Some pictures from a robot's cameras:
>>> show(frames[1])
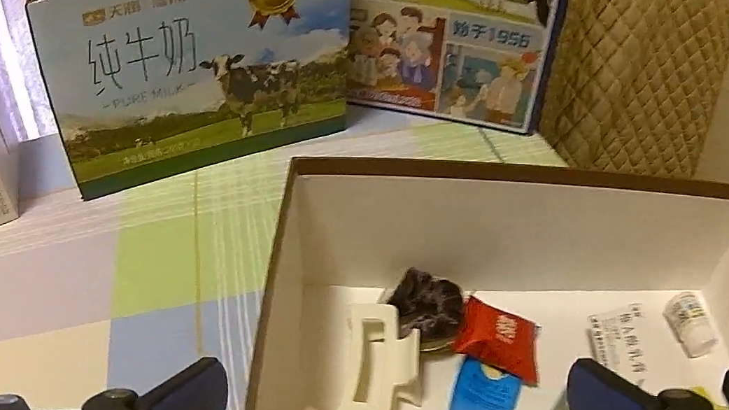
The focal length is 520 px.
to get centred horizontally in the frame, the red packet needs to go left.
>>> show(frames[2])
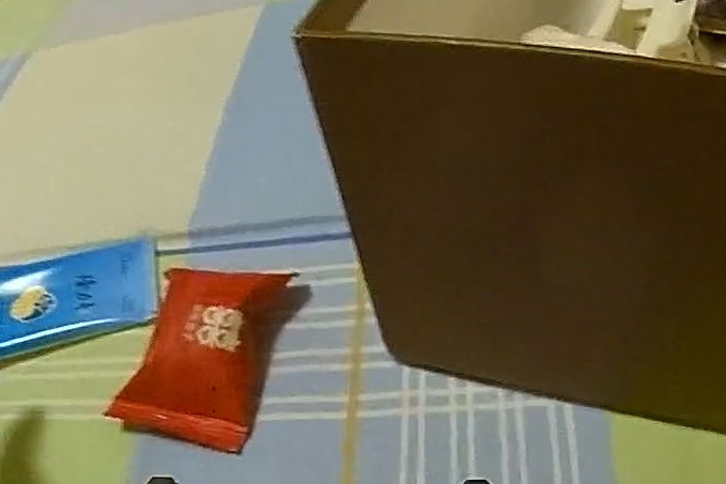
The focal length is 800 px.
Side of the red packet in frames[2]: left.
